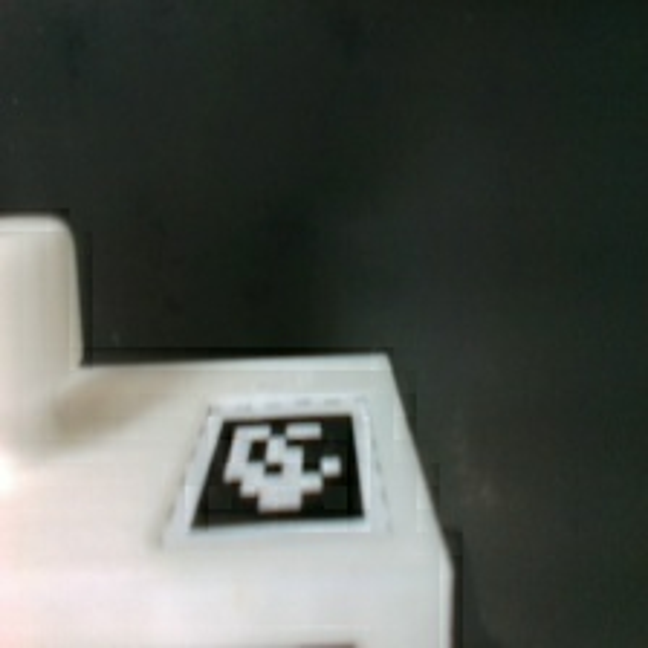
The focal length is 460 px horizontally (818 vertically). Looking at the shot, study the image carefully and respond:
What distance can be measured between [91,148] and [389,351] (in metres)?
0.084

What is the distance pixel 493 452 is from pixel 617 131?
5.8 centimetres

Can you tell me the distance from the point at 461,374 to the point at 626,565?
67mm

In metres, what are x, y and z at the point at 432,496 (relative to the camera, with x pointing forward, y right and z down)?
(0.138, 0.031, 0.030)

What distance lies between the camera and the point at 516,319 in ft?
0.416

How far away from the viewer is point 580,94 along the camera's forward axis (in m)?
0.115

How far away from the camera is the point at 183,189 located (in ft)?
0.391

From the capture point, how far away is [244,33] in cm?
11.2

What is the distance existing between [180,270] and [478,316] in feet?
0.269

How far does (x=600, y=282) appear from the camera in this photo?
12.5 cm

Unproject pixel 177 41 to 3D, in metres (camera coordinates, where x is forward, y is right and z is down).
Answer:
(0.112, -0.037, -0.038)

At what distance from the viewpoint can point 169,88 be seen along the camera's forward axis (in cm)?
11.4

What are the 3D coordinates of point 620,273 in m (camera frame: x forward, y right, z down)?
(0.124, 0.079, -0.007)

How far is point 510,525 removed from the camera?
0.460 ft

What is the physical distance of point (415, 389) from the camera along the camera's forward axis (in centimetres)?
13.1

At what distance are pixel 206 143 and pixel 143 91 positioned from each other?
0.017 metres

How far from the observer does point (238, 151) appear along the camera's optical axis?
117 millimetres

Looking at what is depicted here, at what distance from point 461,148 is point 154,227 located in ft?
0.265
